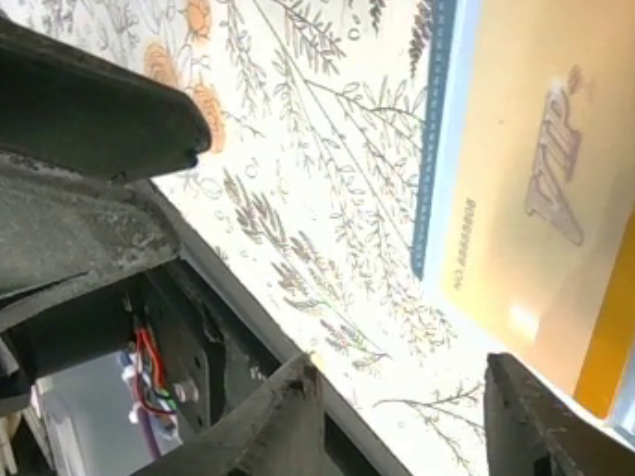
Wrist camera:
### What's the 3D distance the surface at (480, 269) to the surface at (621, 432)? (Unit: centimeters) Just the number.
4.7

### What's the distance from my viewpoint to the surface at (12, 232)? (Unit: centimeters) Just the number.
13.9

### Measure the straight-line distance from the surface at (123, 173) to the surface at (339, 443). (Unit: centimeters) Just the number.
16.9

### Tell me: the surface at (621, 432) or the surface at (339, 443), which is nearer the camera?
surface at (621, 432)

